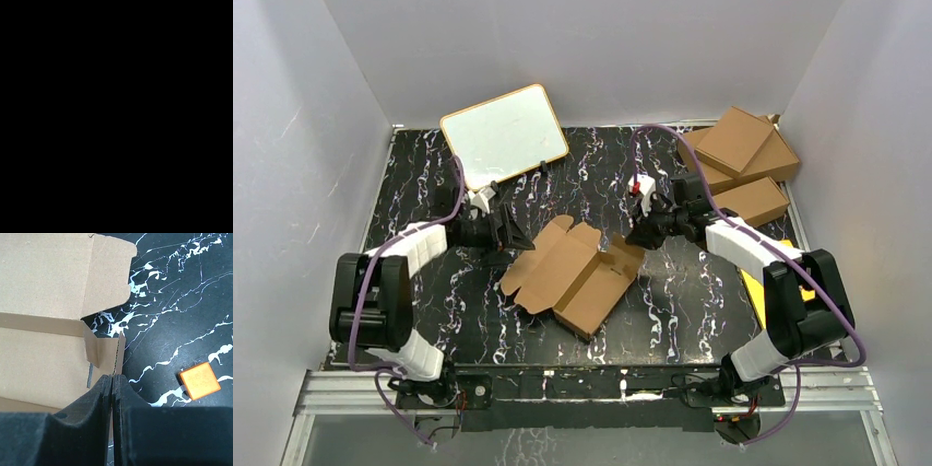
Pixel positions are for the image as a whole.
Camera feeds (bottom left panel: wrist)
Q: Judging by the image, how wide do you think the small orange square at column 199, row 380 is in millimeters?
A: Best guess: 28 millimetres.
